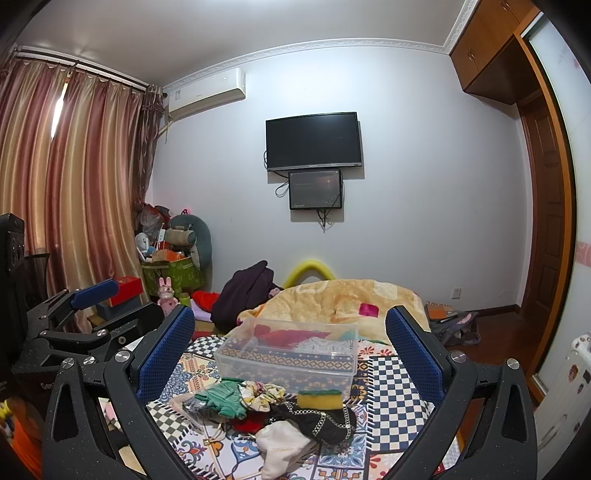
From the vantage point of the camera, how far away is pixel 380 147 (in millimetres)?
1537

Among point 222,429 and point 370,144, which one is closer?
point 222,429

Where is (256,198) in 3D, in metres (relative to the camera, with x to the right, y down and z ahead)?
(-0.262, -0.387, 1.850)

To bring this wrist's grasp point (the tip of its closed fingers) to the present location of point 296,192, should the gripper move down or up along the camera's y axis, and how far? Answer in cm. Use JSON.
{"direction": "up", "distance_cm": 43.0}

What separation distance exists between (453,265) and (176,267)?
7.352ft

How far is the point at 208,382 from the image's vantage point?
0.385 meters

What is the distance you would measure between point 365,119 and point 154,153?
6.911 feet

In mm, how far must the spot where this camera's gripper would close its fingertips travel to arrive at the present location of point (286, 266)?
1752

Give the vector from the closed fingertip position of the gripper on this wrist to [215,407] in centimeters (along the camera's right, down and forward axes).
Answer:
(-11.3, 21.0, 14.1)

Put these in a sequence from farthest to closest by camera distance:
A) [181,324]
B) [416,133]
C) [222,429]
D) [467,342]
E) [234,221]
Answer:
1. [234,221]
2. [416,133]
3. [467,342]
4. [222,429]
5. [181,324]

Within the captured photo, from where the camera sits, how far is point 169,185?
6.753 ft

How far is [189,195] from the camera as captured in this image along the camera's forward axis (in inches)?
79.09

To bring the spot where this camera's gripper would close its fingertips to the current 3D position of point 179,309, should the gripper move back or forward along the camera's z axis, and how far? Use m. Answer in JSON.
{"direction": "back", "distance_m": 0.031}

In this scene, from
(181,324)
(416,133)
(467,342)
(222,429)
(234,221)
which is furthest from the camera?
(234,221)

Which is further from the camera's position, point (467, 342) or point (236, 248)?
point (236, 248)

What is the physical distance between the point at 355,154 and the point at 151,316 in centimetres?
168.1

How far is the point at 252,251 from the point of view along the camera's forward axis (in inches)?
76.00

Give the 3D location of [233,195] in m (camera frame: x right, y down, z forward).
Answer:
(-0.476, -0.426, 1.897)

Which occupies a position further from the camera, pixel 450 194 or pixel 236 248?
pixel 236 248

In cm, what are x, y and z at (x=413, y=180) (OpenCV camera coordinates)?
(95.6, -49.4, 151.1)

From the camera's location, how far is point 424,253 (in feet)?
5.162

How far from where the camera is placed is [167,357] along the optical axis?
78 millimetres

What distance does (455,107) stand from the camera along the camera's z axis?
1.283 meters

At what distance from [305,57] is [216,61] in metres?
0.892

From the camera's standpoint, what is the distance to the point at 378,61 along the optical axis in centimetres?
138.5

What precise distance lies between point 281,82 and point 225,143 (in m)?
0.755

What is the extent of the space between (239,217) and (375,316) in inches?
55.89
